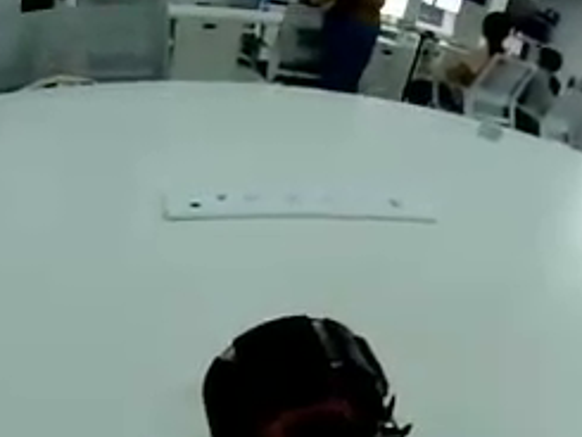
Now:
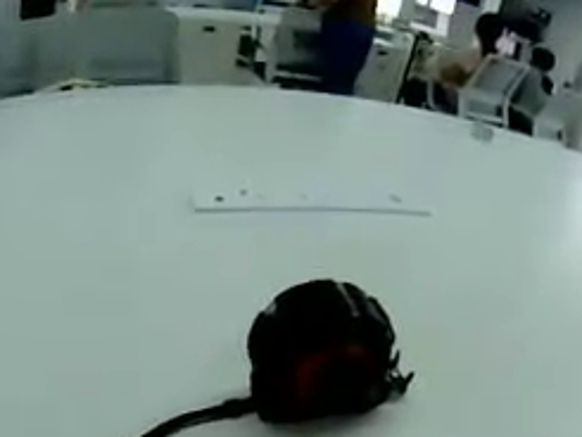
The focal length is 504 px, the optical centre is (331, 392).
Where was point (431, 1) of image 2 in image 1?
[437, 0]
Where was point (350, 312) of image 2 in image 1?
[329, 361]
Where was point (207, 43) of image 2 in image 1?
[208, 41]
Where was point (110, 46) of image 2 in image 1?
[98, 41]
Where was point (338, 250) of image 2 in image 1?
[328, 262]
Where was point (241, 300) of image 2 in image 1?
[212, 327]
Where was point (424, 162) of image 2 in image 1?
[427, 164]
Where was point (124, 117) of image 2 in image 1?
[107, 116]
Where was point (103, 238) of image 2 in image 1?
[65, 253]
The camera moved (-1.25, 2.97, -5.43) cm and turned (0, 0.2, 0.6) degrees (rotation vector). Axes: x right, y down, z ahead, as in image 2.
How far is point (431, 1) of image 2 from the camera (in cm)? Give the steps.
Same point in image 1: (437, 0)
Lens distortion: too large to triangulate
Estimated depth ≈ 297.2 cm
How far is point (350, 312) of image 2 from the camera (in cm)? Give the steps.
Same point in image 1: (329, 361)
Lens distortion: small
With the camera's turn undone = (329, 361) rotated by (0, -0.2, -0.6) degrees = (327, 361)
Disparity in y = 361 - 312 = 49 px
Pixels from centre = 361 - 392 = -31 px
Depth = (focal length · move down - pixels from centre · move ahead) / disparity = (504 · 2.97 - (-31) · (-5.43)) / 49 = (1496.88 - 168.33) / 49 = 1328.55 / 49 = 27.1 cm
